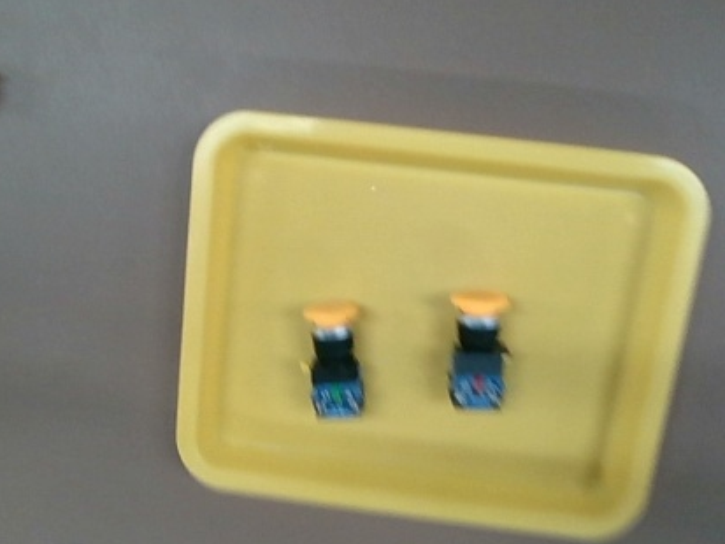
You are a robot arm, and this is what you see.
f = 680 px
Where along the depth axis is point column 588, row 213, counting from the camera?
46.9 cm.
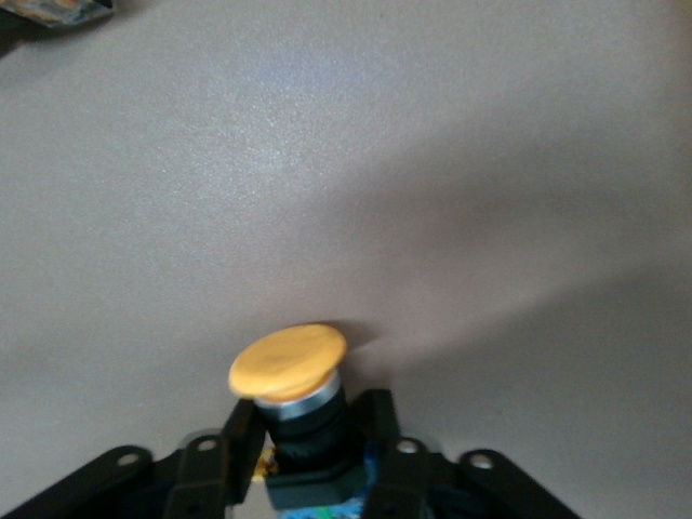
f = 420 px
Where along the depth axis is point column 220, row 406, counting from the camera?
16.8 cm.
